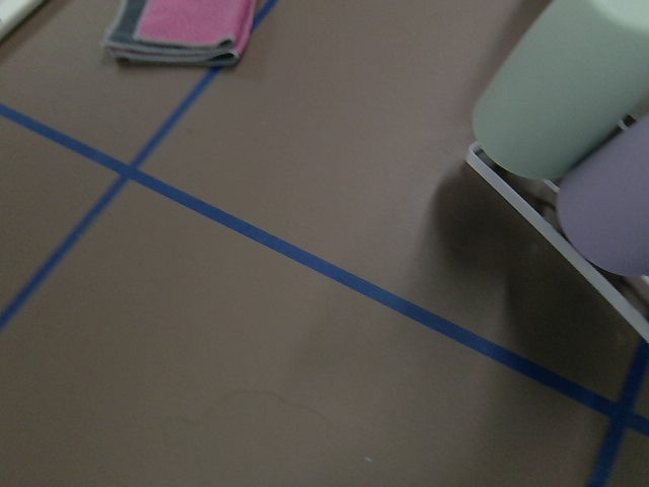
- Distance of the surface at (3, 458) from camera < 0.1 m? (Y/N)
- N.
- What distance is the surface at (38, 453) from the camera at? (in metres)
- Approximately 0.301 m.
- Need the closer of the surface at (469, 197) and the surface at (608, 115) to the camera.
- The surface at (608, 115).
- what is distance of the surface at (436, 199) to the camera
(in metres)
- Approximately 0.353 m.
